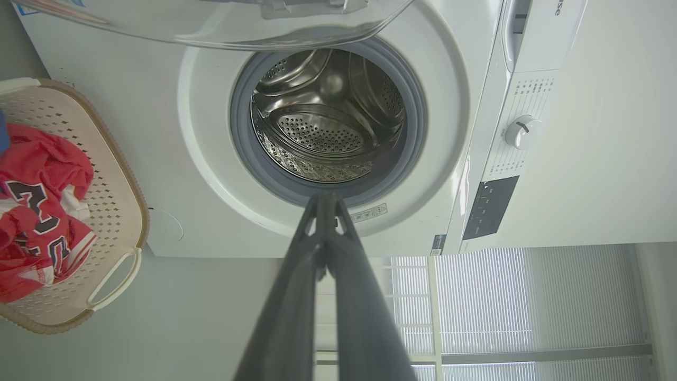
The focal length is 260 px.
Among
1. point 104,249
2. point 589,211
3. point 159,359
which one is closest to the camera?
point 104,249

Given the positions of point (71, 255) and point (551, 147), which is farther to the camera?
point (551, 147)

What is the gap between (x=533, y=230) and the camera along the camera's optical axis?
60.0 cm

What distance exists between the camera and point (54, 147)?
1.224 feet

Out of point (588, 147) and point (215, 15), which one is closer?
point (215, 15)

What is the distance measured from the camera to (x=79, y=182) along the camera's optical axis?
1.324 ft

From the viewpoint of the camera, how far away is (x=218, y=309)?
3.219 feet

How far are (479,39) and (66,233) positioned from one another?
0.677m

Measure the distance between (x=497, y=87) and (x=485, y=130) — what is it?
7.1cm

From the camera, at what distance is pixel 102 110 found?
0.429 metres

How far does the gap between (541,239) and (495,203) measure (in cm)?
21.8

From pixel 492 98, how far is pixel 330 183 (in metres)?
0.338

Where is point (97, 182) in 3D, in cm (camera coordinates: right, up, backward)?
(-41.0, 0.3, -43.2)

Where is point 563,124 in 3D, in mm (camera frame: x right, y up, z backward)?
(405, 108, -444)

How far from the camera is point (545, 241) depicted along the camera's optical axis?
62.9 cm

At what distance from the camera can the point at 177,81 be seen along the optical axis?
0.398 meters

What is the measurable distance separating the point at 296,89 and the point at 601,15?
654 mm

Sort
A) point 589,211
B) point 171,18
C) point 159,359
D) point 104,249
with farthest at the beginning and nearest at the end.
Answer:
point 159,359 → point 589,211 → point 104,249 → point 171,18

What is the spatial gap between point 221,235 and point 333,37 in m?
0.466

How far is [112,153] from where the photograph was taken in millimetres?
407

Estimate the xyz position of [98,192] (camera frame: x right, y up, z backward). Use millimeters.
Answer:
(-418, -14, -443)

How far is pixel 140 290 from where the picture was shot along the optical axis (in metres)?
0.625

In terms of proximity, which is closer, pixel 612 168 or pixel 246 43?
pixel 246 43
